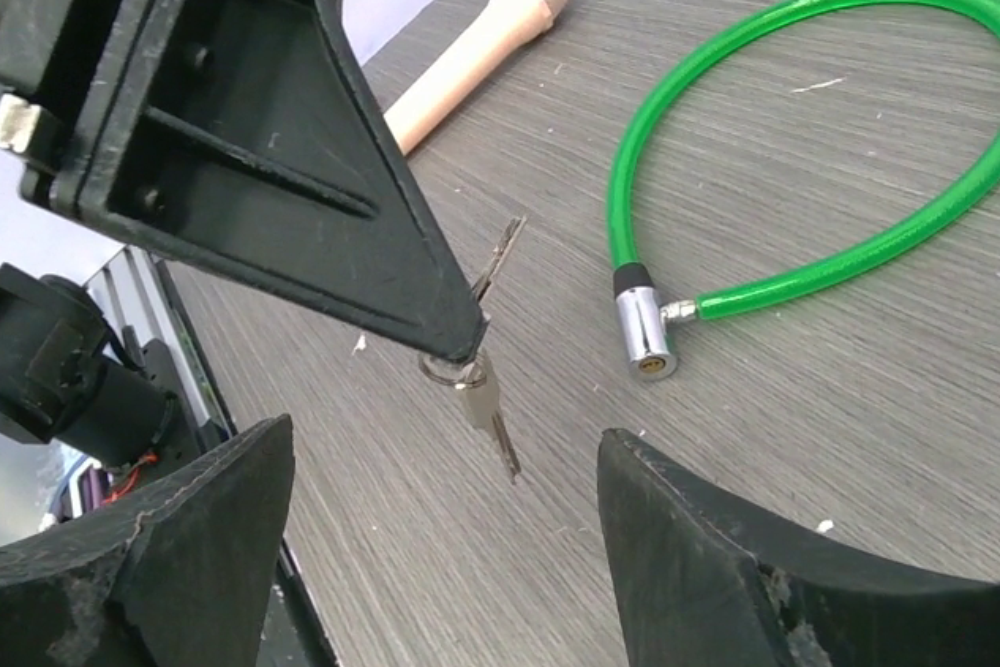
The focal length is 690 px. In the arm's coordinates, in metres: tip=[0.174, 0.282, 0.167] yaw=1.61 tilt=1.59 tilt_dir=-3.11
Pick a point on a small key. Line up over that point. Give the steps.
Small key: pixel (477, 388)
Going straight down, the gripper lands at: (647, 644)
Offset right in the image: about 0.005 m, after correcting for the viewing angle (in raw pixels, the point is left of the landing spot)
Offset up in the image: about 0.019 m
Image right, in the arm's axes = (cos(yaw), sin(yaw)) = (cos(1.61), sin(1.61)) = (-0.039, 0.999)
Image up, in the arm's axes = (-sin(yaw), cos(yaw)) = (-0.999, -0.039)
Move = offset right * image right + offset up * image up = 0.005 * (-0.039, 0.999) + 0.019 * (-0.999, -0.039) = (-0.019, 0.004) m
Goal = tip + move = (0.174, 0.282) + (-0.019, 0.004) = (0.155, 0.286) m
Distance to move = sqrt((-0.019)^2 + 0.004^2) = 0.019 m
Lined up to begin with (within 0.02 m)? 0.019 < 0.02, so yes
